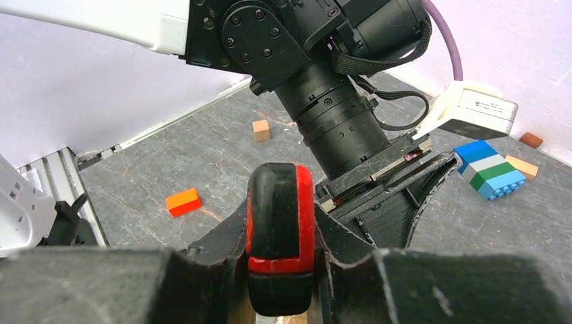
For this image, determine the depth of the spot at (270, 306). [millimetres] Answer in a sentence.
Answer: The distance from the camera to the spot at (270, 306) is 76 millimetres.
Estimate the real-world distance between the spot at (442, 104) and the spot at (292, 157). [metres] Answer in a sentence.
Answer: The spot at (442, 104) and the spot at (292, 157) sit about 0.377 metres from each other.
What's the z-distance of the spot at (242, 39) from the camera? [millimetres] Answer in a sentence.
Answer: The spot at (242, 39) has a depth from the camera of 172 millimetres.
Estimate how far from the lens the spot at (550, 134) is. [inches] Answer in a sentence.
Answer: The range from the camera to the spot at (550, 134) is 21.5 inches.
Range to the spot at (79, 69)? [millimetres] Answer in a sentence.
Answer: In camera coordinates, the spot at (79, 69) has a depth of 549 millimetres.
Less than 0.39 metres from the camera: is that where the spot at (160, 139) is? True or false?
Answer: False
